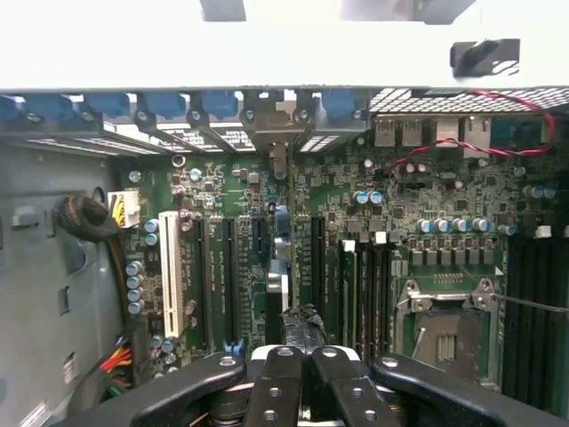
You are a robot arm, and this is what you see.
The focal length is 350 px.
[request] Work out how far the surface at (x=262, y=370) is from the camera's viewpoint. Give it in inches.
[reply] Approximately 3.9in.
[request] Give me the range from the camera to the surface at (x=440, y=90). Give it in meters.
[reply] Approximately 0.097m.
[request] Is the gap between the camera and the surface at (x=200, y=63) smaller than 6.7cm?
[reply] No.
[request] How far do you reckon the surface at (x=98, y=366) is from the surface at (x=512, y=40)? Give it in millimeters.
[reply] Approximately 246mm.
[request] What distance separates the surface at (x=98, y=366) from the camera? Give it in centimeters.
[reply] Approximately 20.5cm.
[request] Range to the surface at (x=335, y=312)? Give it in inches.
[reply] Approximately 9.9in.
